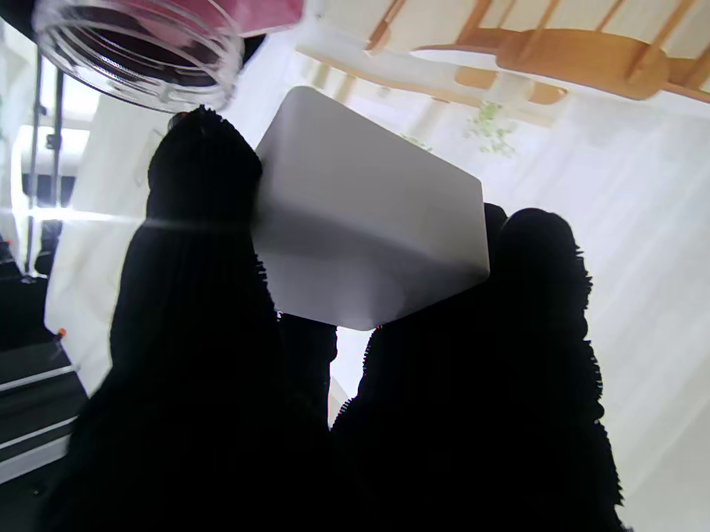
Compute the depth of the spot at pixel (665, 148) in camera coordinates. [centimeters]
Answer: 32.6
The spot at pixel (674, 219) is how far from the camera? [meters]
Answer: 0.310
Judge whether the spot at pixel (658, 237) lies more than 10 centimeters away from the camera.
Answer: yes
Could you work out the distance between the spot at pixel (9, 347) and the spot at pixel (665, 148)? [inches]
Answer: 129.0
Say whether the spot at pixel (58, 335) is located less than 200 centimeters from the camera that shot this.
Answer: yes
